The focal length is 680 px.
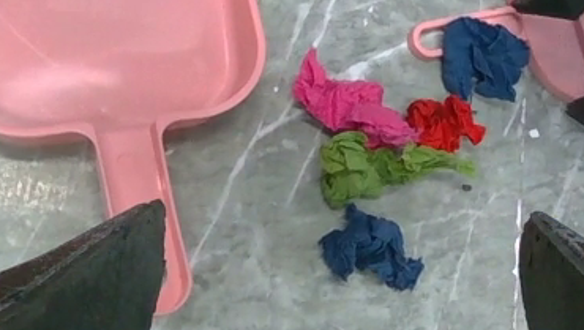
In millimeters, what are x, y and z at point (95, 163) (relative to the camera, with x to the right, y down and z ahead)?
(-86, -1, 315)

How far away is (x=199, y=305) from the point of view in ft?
1.050

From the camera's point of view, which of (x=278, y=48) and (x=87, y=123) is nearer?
(x=87, y=123)

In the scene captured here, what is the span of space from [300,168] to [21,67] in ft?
0.443

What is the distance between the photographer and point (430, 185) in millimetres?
371

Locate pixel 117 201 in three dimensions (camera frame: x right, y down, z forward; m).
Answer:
(-0.068, 0.014, 0.281)

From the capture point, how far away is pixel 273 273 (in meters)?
0.334

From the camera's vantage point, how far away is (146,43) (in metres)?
0.329

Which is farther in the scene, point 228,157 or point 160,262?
point 228,157

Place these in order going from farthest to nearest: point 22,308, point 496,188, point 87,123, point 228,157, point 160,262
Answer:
point 496,188
point 228,157
point 87,123
point 160,262
point 22,308

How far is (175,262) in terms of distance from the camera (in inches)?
12.48

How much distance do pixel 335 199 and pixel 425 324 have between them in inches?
3.38

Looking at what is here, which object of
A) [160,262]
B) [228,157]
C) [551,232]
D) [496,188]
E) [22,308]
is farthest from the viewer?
[496,188]

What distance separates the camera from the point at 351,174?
327 millimetres

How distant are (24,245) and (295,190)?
0.124 meters

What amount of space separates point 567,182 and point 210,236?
22.2cm

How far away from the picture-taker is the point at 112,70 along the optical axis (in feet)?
1.054

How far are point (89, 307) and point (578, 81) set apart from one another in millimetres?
377

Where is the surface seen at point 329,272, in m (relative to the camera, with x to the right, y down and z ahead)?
(0.020, 0.053, 0.343)

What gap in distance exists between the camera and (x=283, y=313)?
1.091ft

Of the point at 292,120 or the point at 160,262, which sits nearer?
the point at 160,262

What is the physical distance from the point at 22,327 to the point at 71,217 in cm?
22.2

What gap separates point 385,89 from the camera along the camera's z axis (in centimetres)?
37.0
